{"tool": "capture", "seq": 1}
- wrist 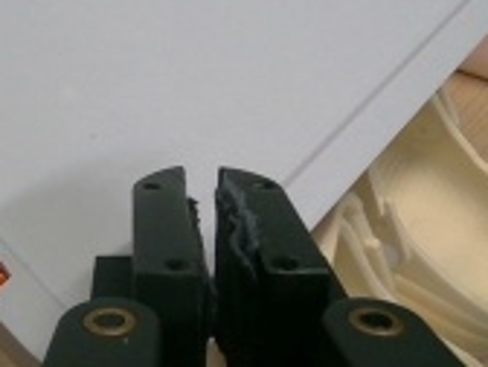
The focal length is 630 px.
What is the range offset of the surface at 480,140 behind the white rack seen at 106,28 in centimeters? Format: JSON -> {"answer_cm": 30.9}
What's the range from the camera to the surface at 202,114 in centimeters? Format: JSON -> {"answer_cm": 11.8}
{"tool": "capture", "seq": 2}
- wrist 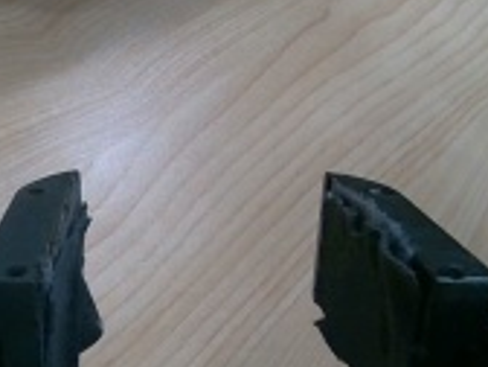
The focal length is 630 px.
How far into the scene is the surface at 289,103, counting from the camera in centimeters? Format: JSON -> {"answer_cm": 26.5}
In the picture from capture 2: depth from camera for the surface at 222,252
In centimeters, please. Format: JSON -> {"answer_cm": 21.3}
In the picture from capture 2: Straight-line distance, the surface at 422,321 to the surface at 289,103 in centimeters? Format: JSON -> {"answer_cm": 19.1}
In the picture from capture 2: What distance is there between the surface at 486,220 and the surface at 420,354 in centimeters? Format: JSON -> {"answer_cm": 23.8}
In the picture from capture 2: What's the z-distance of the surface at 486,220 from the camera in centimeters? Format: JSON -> {"answer_cm": 30.3}
